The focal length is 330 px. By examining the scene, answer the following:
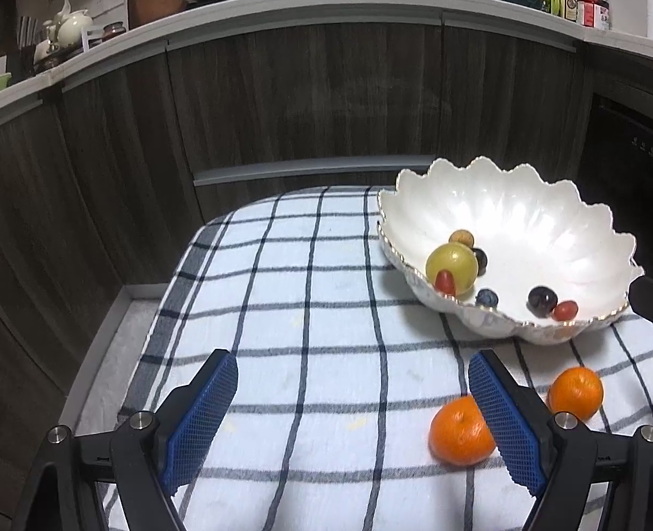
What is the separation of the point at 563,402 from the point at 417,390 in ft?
0.367

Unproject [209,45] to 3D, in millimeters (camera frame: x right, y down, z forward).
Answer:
(-255, -457, 552)

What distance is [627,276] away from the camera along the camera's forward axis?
215 mm

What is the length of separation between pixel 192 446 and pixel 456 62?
2.475 ft

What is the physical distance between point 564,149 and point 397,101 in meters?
0.477

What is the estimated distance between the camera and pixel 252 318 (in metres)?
0.297

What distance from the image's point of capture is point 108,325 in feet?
2.844

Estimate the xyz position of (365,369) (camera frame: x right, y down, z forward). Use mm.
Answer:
(29, 81, 249)

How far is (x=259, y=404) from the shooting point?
229 millimetres

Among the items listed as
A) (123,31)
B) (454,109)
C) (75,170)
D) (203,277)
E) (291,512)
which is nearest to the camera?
(291,512)

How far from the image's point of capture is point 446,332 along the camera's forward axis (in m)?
0.268

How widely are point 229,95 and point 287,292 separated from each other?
0.526 metres

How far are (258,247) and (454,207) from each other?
24.5cm

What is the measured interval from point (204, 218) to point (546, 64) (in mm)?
933

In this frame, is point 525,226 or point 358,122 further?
point 358,122

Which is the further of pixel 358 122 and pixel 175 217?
pixel 175 217

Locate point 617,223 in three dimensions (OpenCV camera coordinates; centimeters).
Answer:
(65.7, -9.6, 53.1)

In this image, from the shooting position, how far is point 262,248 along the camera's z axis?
0.381 m

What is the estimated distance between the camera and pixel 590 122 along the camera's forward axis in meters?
0.557

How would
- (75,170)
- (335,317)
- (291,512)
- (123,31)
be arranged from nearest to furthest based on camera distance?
1. (291,512)
2. (335,317)
3. (75,170)
4. (123,31)

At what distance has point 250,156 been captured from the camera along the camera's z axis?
72.0 centimetres

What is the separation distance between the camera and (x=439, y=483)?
16.9 cm

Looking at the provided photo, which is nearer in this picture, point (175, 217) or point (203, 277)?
point (203, 277)
